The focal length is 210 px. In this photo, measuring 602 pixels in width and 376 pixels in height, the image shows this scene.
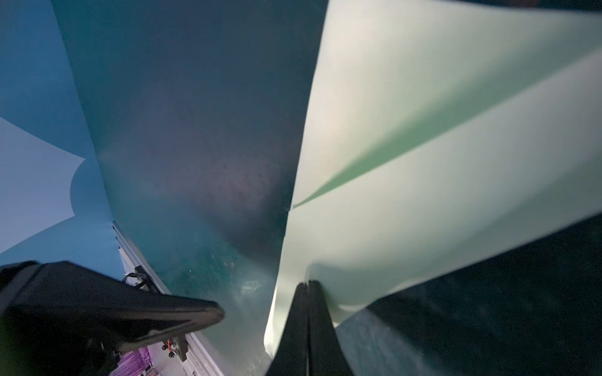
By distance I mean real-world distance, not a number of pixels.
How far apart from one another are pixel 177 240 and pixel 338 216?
222 millimetres

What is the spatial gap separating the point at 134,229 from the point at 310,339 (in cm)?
45.2

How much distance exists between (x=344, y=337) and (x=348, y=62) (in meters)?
0.116

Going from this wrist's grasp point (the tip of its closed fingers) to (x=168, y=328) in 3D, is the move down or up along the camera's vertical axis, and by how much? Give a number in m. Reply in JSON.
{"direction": "down", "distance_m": 0.035}

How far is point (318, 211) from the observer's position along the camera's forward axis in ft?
0.314

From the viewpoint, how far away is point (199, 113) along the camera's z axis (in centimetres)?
14.2

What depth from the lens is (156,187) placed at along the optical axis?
242 millimetres

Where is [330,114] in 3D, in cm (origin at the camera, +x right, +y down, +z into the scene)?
(1.0, -2.1, 7.9)

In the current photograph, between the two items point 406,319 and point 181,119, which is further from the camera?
point 181,119

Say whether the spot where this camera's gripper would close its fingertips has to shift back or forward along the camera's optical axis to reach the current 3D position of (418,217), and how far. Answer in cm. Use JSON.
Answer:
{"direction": "back", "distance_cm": 2.5}

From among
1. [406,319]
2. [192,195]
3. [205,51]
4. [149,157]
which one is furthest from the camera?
[149,157]

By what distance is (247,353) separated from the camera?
0.186 meters

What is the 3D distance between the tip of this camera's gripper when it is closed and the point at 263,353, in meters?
0.114

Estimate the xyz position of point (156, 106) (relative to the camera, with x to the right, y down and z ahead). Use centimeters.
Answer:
(-12.9, -5.7, 18.6)

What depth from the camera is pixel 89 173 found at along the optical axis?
0.488m

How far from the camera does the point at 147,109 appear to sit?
0.665 ft

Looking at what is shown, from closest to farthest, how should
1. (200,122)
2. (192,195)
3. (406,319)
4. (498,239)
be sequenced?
(498,239), (406,319), (200,122), (192,195)

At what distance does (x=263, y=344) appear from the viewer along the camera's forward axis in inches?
6.40

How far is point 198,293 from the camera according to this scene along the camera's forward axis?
238mm

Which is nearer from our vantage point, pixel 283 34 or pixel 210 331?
pixel 283 34

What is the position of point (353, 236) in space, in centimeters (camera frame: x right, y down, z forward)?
(2.1, 2.4, 8.7)

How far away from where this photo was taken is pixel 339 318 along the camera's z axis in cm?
10.2

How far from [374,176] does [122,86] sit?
0.295m

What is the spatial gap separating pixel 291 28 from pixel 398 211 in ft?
0.251

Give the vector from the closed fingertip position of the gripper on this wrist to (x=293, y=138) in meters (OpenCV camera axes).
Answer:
(-0.003, -0.066, 0.001)

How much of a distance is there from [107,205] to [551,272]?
0.730 metres

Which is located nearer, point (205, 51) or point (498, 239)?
point (498, 239)
